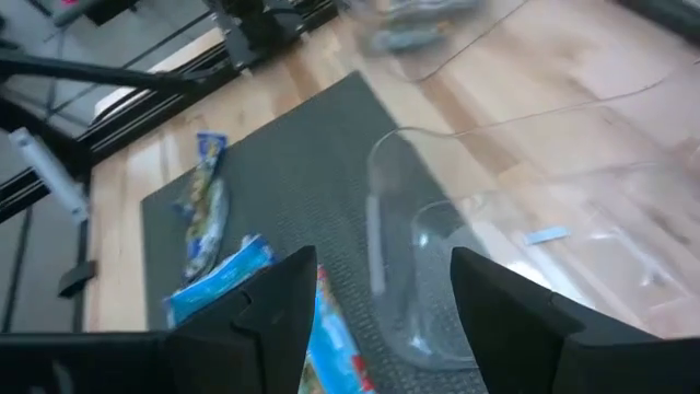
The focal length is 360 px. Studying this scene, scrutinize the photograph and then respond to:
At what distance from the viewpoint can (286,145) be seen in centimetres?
46.1

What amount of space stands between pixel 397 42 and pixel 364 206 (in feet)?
0.795

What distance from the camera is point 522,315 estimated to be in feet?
0.230

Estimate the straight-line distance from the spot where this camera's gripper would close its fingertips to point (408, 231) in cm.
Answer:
24.4

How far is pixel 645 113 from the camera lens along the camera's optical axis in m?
0.325

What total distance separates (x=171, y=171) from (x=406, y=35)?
0.380 m

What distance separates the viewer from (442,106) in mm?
406

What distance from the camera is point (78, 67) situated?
1.569 feet

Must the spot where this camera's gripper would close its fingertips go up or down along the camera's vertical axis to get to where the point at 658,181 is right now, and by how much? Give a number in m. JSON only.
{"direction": "up", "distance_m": 0.034}

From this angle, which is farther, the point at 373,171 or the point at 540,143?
the point at 373,171

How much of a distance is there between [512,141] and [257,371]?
0.358 meters

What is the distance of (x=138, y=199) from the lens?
0.511 m

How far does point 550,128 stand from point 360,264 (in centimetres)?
23.1

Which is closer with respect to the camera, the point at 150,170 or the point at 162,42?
the point at 150,170

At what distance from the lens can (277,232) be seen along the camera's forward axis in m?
0.400

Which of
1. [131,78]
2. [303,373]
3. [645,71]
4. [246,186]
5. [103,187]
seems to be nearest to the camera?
[303,373]

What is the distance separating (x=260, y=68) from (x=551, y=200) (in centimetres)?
45.3

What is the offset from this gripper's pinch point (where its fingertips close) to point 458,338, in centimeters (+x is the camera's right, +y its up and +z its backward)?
(7.7, -9.5, -18.0)

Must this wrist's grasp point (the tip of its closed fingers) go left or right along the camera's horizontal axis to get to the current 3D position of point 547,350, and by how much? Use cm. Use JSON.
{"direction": "right", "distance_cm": 2.4}

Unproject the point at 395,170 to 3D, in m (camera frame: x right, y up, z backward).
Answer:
(0.048, 0.032, -0.387)

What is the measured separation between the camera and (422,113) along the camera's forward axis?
1.349 ft

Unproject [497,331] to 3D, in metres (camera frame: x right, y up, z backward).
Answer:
(0.033, -0.030, -0.080)

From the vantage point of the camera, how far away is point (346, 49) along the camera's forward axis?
20.08 inches

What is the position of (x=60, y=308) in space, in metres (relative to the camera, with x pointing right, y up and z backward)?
(-0.380, -0.142, -0.461)

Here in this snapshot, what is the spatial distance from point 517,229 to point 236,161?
0.352 metres

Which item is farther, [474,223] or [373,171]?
[373,171]

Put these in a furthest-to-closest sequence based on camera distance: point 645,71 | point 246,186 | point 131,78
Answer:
1. point 131,78
2. point 246,186
3. point 645,71
